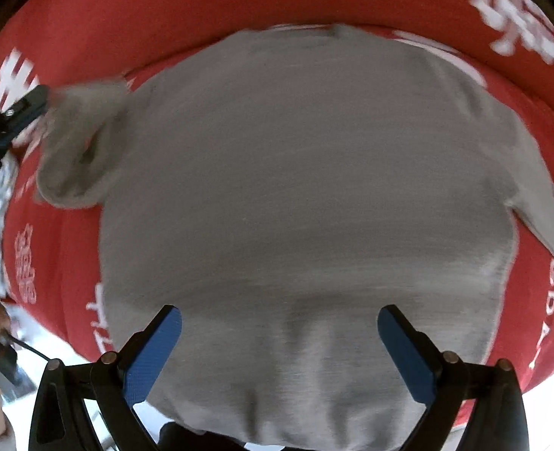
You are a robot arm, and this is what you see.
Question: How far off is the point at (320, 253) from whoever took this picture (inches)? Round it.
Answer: It's 6 inches away.

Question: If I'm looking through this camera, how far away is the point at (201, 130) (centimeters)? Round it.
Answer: It's 20 centimeters away.

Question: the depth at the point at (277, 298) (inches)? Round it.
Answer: Roughly 6 inches.

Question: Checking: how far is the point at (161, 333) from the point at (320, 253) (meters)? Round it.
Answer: I'd say 0.12 meters.

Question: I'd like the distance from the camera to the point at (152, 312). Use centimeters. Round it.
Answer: 18 centimeters or so.

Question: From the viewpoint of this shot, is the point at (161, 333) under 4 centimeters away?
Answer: No.

